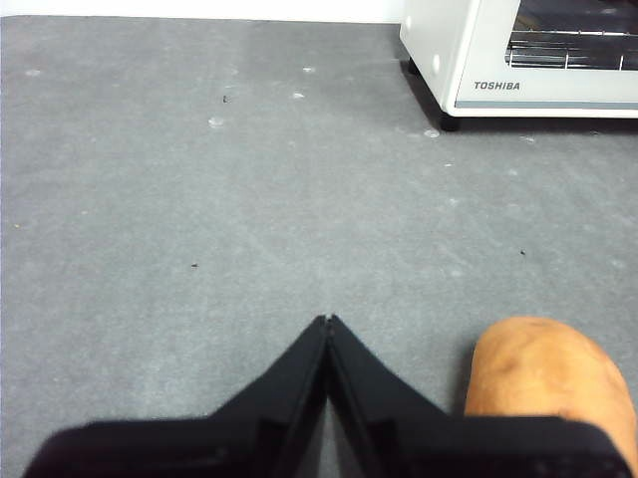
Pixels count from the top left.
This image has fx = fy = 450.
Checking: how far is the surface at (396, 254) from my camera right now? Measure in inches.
12.0in
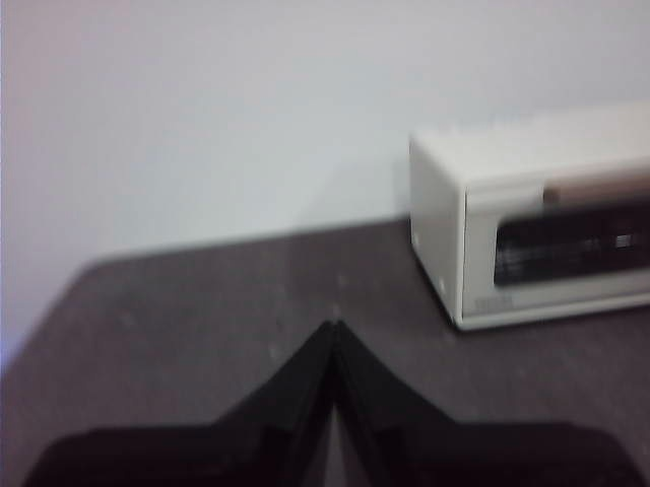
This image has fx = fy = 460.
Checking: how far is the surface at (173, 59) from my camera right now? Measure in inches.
27.7in
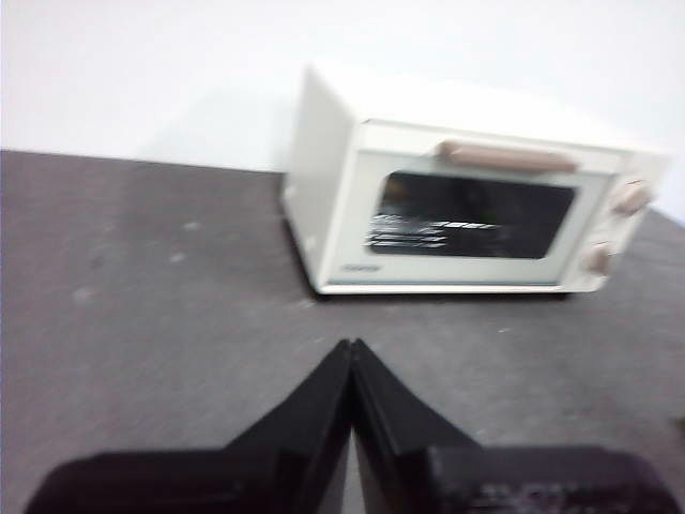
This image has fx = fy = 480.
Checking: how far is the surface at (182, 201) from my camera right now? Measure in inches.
24.9in
